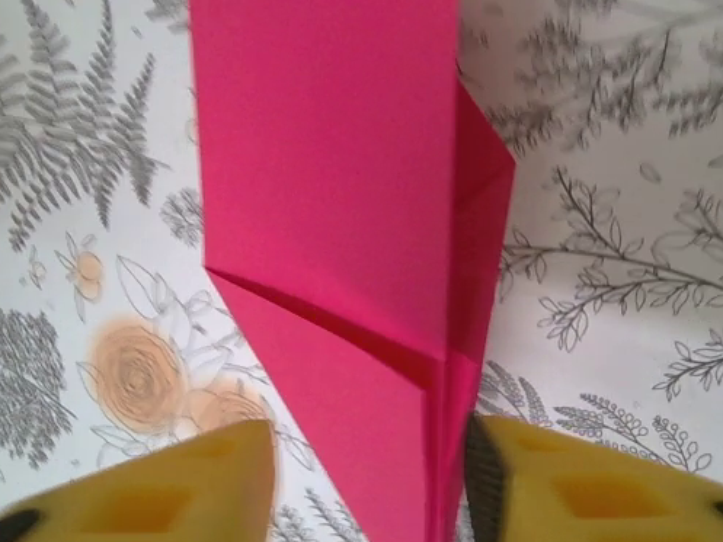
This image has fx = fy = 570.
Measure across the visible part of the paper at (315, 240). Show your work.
Physical size ≈ 8.4 cm
Opposite edges: (206, 247), (503, 229)
Size in pixels = √((503 - 206)² + (247 - 229)²) = 298 px
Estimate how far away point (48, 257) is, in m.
0.209
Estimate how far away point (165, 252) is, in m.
0.191
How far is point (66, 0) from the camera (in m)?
0.196
